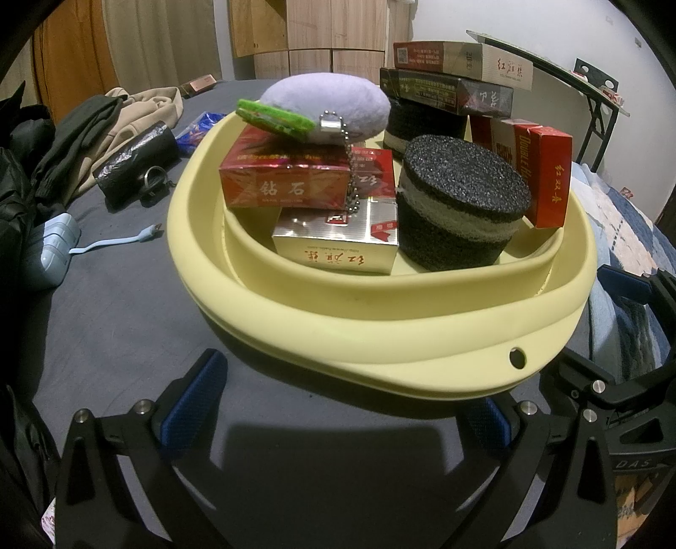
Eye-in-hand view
(1) what is distance of the point at (276, 373) to the camera
A. 16.6 inches B. 8.1 inches C. 4.0 inches
Solution: C
(2) Does the camera see the point at (301, 70) at a greater distance than the point at (305, 303)?
A. No B. Yes
Solution: B
(3) Where along the depth axis is the point at (251, 323), counting from the camera?
A. 2.8 inches B. 20.3 inches C. 10.5 inches D. 5.5 inches
Solution: A
(4) From where this photo was taken, how far away is the point at (379, 194)?
A. 4.7 inches B. 2.5 inches
Solution: A
(5) What distance is the point at (351, 303) from the camera at?
A. 5.2 inches B. 3.6 inches
Solution: B
(6) In three-dimensional space, how far apart are the point at (351, 303) and the point at (251, 323)?
A. 6.8 inches B. 1.4 inches C. 3.1 inches D. 14.9 inches
Solution: B
(7) quick q: the point at (487, 258) under 10 inches from the cam?
A. Yes B. No
Solution: A
(8) Work out how far the point at (379, 194) is from the point at (305, 303).
A. 0.8 inches B. 1.4 inches C. 2.5 inches
Solution: C
